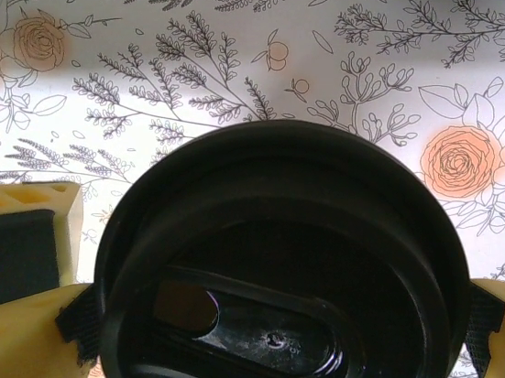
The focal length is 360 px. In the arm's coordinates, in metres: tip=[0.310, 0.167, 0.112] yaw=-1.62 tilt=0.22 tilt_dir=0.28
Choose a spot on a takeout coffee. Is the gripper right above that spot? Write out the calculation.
Takeout coffee: at (285, 245)
Going straight down, the gripper lands at: (282, 297)
Error right in the picture ≈ 0.001 m
Error up in the picture ≈ 0.021 m
Picture right, in the arm's axes = (cos(yaw), sin(yaw)) = (cos(-1.62), sin(-1.62)) = (-0.049, -0.999)
Picture up, in the arm's axes = (-sin(yaw), cos(yaw)) = (0.999, -0.049)
Move = error right × picture right + error up × picture up = 0.001 × (-0.049, -0.999) + 0.021 × (0.999, -0.049) = (0.021, -0.002) m
Target = tip + move = (0.310, 0.167) + (0.021, -0.002) = (0.331, 0.165) m
Length of the move = √(0.021² + (-0.002)²) = 0.021 m
Lined up (within 0.02 m)? 0.021 ≥ 0.02, so no
